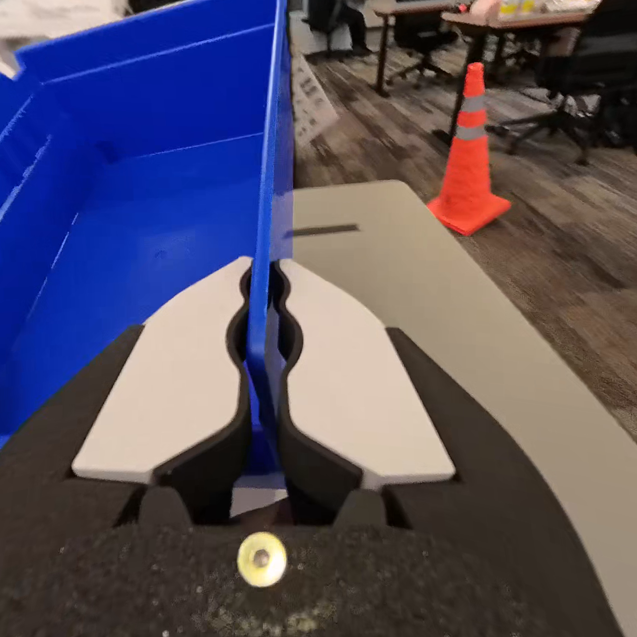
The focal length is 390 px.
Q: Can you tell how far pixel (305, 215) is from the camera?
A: 26.5 in
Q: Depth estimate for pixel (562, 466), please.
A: 14.1 in
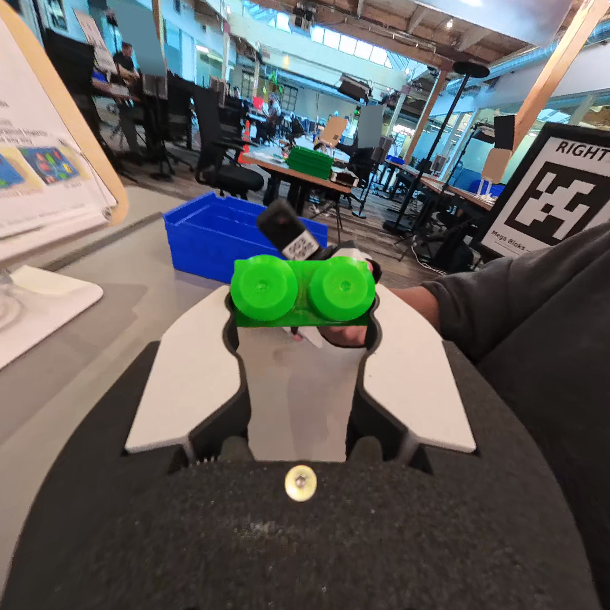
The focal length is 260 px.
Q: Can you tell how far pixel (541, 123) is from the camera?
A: 163.0 in
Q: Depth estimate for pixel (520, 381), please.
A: 14.4 in
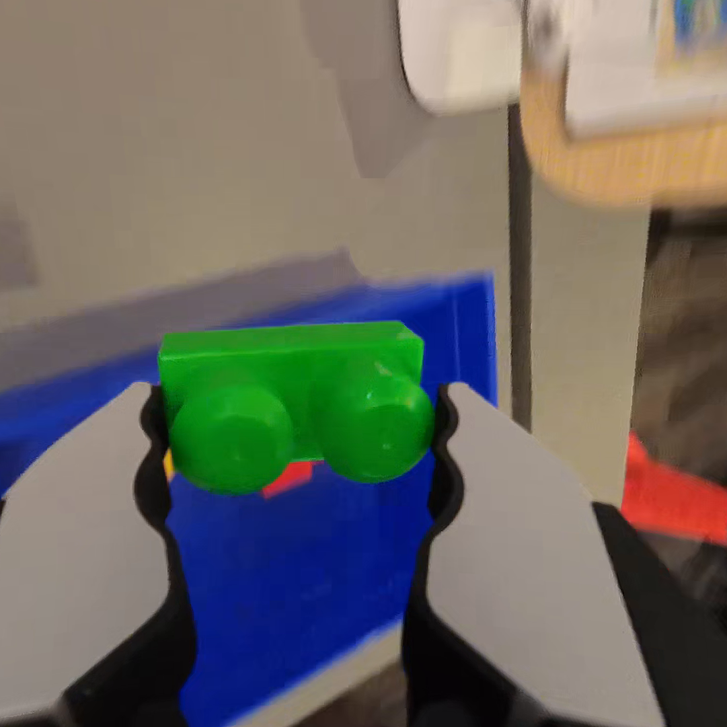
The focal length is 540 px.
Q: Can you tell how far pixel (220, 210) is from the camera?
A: 12.8 in
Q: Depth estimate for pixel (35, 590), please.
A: 2.6 in
